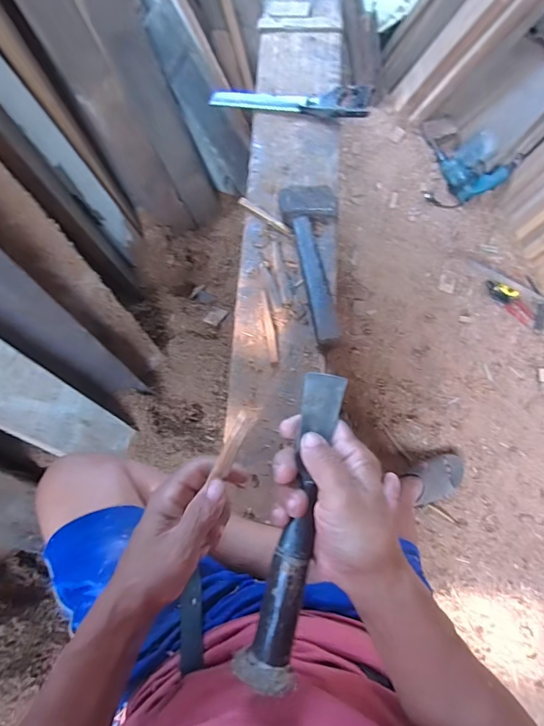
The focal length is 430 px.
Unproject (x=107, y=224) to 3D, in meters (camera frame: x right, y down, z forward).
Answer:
(-0.438, -0.369, 1.173)

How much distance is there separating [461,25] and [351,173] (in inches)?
21.15

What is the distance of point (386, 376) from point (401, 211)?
62.6 cm

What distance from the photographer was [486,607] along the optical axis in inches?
44.46

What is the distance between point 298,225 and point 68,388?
0.56m

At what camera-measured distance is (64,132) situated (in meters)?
1.06

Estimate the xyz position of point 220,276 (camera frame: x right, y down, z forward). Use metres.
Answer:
(-0.164, -0.280, 1.403)

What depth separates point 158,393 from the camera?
3.859 feet

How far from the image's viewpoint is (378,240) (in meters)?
1.51

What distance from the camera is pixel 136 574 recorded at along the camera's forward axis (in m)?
0.33

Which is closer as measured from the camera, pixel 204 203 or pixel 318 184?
pixel 318 184

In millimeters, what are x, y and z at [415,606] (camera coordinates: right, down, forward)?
(100, 170, 289)

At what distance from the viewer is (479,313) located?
4.517ft

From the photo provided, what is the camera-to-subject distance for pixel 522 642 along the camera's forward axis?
1.08 m

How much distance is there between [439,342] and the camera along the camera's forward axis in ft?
4.51

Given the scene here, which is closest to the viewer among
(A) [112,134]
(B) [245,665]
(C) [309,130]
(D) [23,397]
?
(B) [245,665]

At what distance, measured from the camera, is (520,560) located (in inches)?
44.55

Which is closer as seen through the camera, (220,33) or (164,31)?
(164,31)

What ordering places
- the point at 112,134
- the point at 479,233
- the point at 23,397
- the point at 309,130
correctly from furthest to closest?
the point at 479,233 > the point at 112,134 > the point at 309,130 > the point at 23,397

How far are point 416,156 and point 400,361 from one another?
31.25 inches

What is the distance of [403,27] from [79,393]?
174.2cm

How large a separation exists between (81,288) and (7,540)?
1.758 ft

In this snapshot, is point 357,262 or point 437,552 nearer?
point 437,552
